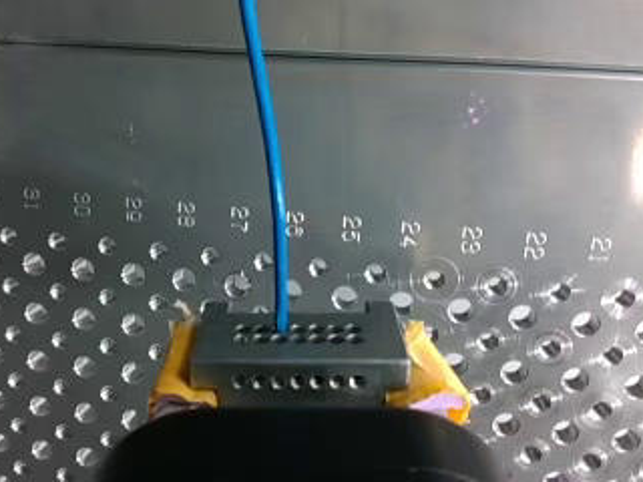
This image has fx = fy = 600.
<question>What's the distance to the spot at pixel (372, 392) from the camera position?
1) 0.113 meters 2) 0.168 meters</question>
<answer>1) 0.113 meters</answer>
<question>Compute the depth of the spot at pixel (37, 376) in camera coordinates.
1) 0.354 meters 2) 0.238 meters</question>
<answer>2) 0.238 meters</answer>
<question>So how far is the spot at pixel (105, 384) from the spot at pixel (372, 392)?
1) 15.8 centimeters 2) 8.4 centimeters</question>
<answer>1) 15.8 centimeters</answer>
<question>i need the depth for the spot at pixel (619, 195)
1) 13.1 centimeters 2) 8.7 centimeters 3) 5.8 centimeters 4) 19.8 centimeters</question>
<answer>4) 19.8 centimeters</answer>
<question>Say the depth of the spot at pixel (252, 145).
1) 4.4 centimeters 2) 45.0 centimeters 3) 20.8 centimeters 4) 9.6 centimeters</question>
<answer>3) 20.8 centimeters</answer>
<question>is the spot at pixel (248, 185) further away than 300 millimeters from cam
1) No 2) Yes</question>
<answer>1) No</answer>
